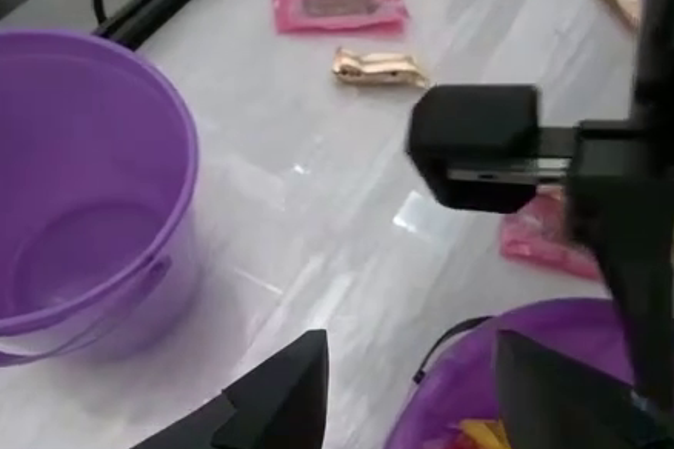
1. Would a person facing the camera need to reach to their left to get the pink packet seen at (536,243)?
Yes
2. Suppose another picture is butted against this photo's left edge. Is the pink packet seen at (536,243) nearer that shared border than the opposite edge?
No
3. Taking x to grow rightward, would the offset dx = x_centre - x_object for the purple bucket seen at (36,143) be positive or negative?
Positive
